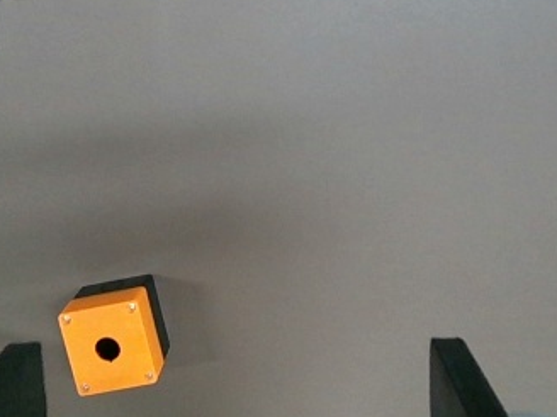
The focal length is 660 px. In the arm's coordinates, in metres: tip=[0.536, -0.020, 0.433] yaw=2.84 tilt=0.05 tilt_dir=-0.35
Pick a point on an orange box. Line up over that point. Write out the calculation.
Orange box: at (112, 326)
Where the gripper would land: (289, 123)
Gap right in the image ≈ -0.153 m
Gap up in the image ≈ -0.169 m
Image right, in the arm's axes = (cos(yaw), sin(yaw)) = (cos(2.84), sin(2.84)) = (-0.955, 0.297)
Image up, in the arm's axes = (-sin(yaw), cos(yaw)) = (-0.297, -0.955)
Move = gap right × image right + gap up × image up = -0.153 × (-0.955, 0.297) + (-0.169) × (-0.297, -0.955) = (0.196, 0.116) m
New position = tip + move = (0.536, -0.020) + (0.196, 0.116) = (0.732, 0.096) m
Length of the move = √(0.196² + 0.116²) = 0.228 m
Lined up to begin with (within 0.02 m)? 0.228 ≥ 0.02, so no
